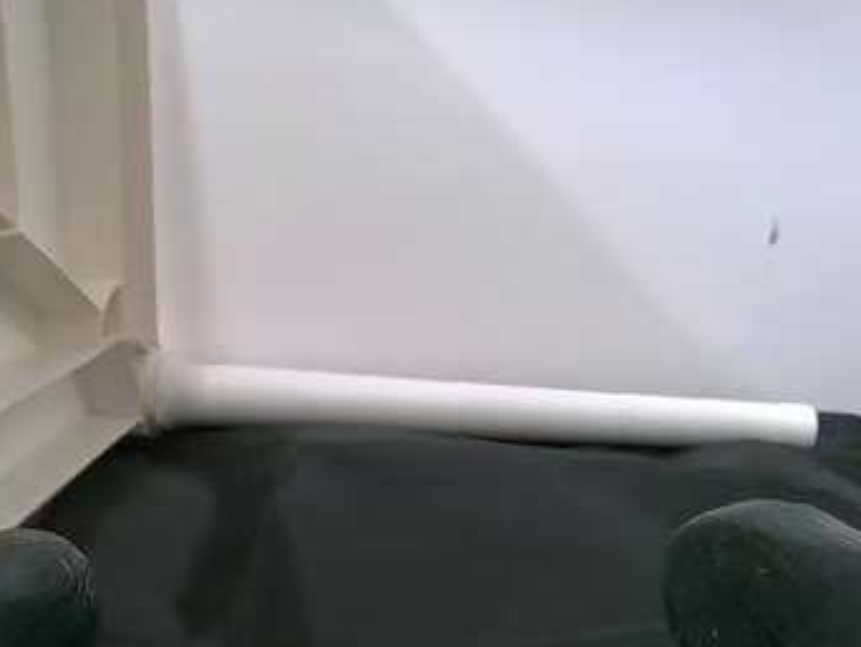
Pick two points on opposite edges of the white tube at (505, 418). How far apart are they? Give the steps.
Physical size ≈ 36.2 cm
Edges: (147, 390), (812, 443)
Size in pixels = √((812 − 147)² + (443 − 390)²) = 667 px
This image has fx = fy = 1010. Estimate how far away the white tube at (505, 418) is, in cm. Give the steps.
Depth = focal length × physical size / size in pixels = 1010 × 36.2 / 667 = 54.8 cm
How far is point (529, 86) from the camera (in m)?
0.550
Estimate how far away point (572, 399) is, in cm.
55.1
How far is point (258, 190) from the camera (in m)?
0.582
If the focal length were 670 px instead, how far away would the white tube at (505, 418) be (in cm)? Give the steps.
Depth = focal length × physical size / size in pixels = 670 × 36.2 / 667 = 36.4 cm
